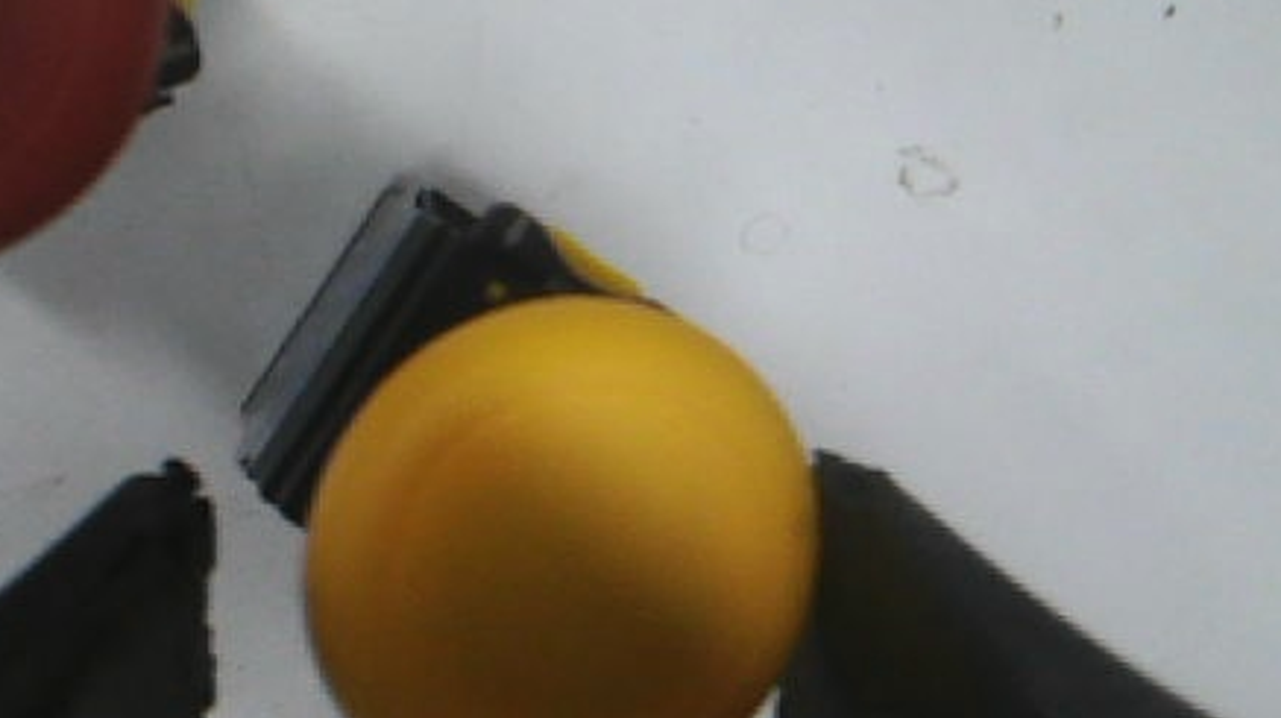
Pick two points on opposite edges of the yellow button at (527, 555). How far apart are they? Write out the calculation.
Real size ≈ 3.8 cm
Edge pixels: (309, 555), (816, 555)
Size in the image = 816 - 309 = 507 px
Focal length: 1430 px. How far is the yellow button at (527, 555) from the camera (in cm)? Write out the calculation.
Distance from the camera = focal length × real size / size in the image = 1430 × 3.8 / 507 = 10.7 cm
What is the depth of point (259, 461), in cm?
14.6
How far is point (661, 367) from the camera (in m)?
0.10
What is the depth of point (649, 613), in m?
0.10
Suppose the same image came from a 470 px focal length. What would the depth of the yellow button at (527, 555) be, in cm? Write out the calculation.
Distance from the camera = focal length × real size / size in the image = 470 × 3.8 / 507 = 3.5 cm
